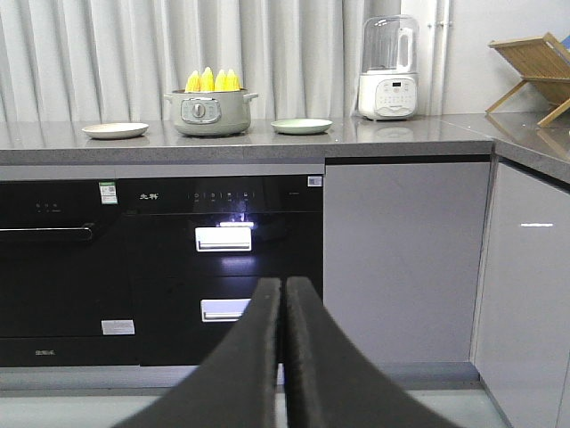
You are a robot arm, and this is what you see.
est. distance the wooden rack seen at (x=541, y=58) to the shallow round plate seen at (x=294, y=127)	83 cm
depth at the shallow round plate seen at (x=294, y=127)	134 cm
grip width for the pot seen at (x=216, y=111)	12 cm
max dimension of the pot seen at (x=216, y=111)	24 cm
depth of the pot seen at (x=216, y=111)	129 cm
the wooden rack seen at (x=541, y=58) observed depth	141 cm
